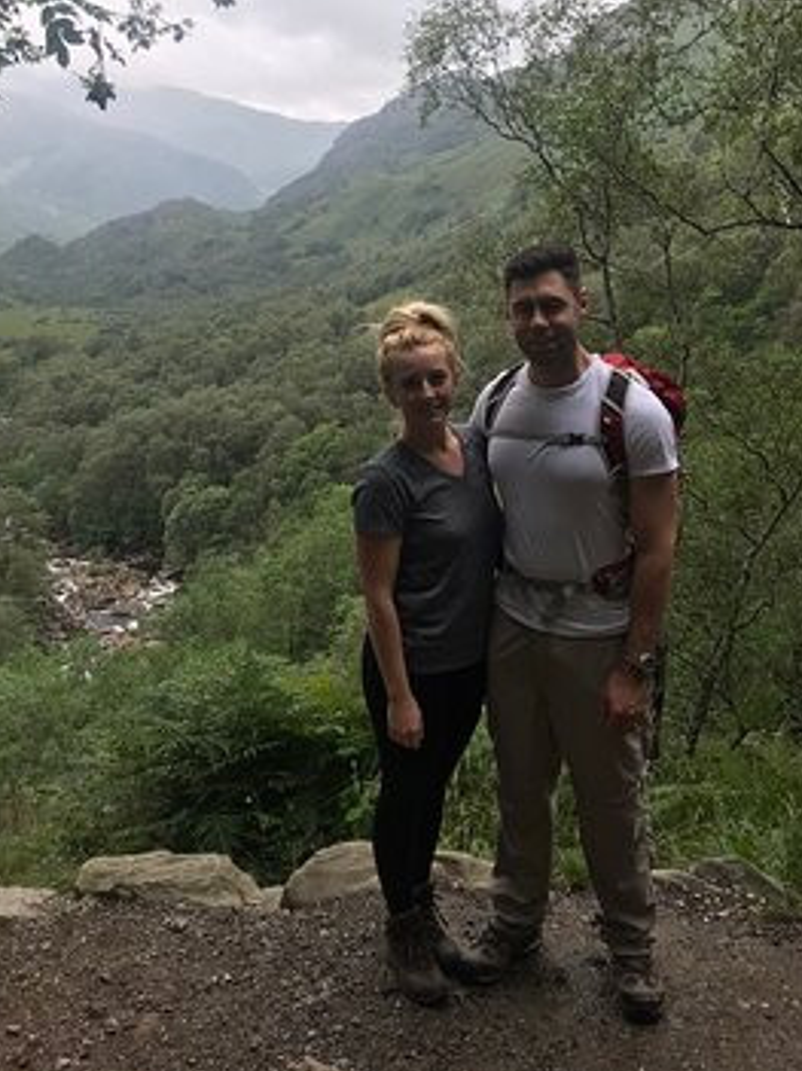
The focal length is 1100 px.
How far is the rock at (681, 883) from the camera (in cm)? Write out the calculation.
Edge pixels: (651, 876), (702, 884)
Actual size ≈ 22.4 cm
Size in pixels = sqrt((702 - 651)^2 + (884 - 876)^2) = 52 px
Depth = focal length * actual size / size in pixels = 1100 * 22.4 / 52 = 473.8 cm
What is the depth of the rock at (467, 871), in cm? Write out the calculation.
Edge pixels: (434, 861), (491, 880)
Actual size ≈ 27.1 cm
Size in pixels = sqrt((491 - 434)^2 + (880 - 861)^2) = 60 px
Depth = focal length * actual size / size in pixels = 1100 * 27.1 / 60 = 496.8 cm
